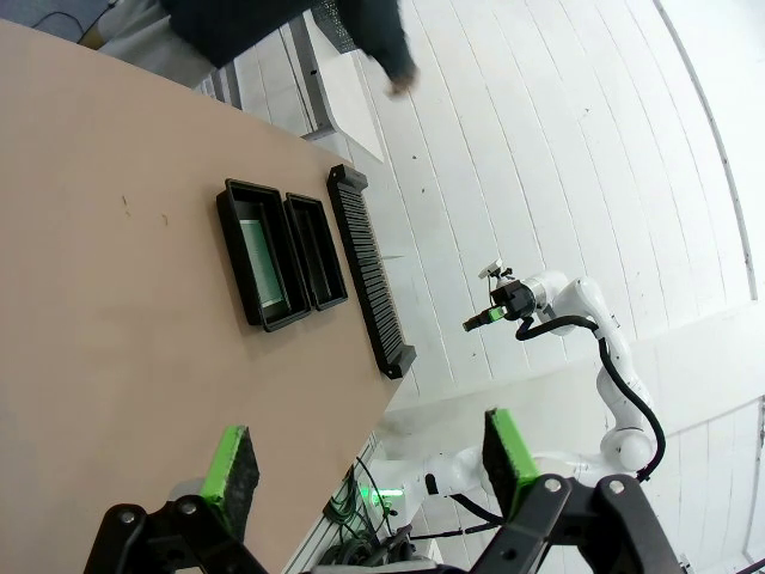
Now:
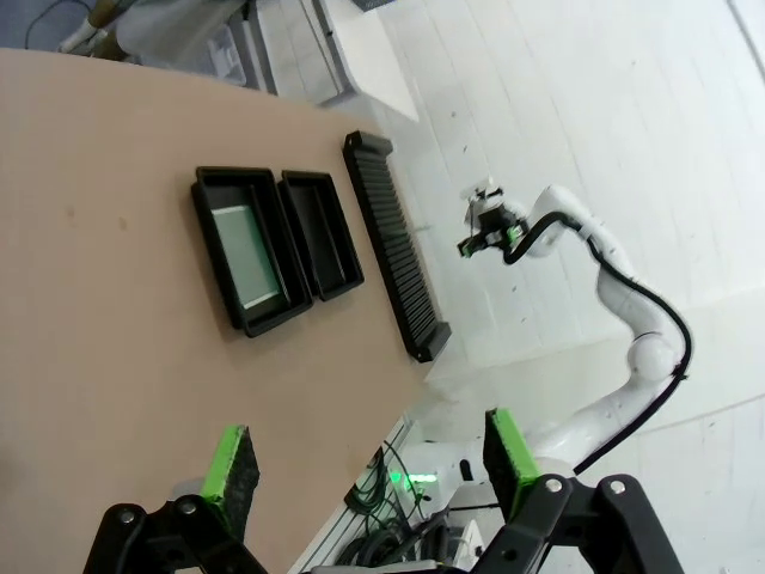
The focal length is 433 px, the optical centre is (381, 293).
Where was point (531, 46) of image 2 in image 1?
[491, 94]
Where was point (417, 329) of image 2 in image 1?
[388, 349]
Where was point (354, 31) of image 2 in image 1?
[333, 72]
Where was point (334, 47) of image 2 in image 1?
[315, 85]
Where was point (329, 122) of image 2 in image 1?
[316, 154]
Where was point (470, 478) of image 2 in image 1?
[435, 492]
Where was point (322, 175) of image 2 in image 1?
[314, 201]
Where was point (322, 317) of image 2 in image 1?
[313, 326]
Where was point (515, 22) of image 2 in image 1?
[478, 71]
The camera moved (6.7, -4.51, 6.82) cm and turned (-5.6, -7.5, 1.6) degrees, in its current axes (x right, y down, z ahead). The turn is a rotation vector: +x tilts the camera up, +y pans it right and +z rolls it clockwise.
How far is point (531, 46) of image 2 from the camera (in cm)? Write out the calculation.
Same point in image 1: (491, 94)
Lens distortion: too large to triangulate
Depth ~ 169.7 cm
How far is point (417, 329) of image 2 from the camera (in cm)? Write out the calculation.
Same point in image 1: (388, 349)
Lens distortion: small
Corrected for the turn = (388, 349) rotated by (5.6, 7.5, -1.6) degrees = (446, 306)
Disparity in x = 446 - 417 = 29 px
Pixels from centre = 446 - 381 = 65 px
Depth = (focal length * move right - pixels from centre * move ahead) / disparity = (433 * 6.7 - 65 * 6.82) / 29 = (2901.1 - 443.3) / 29 = 2457.8 / 29 = 84.8 cm
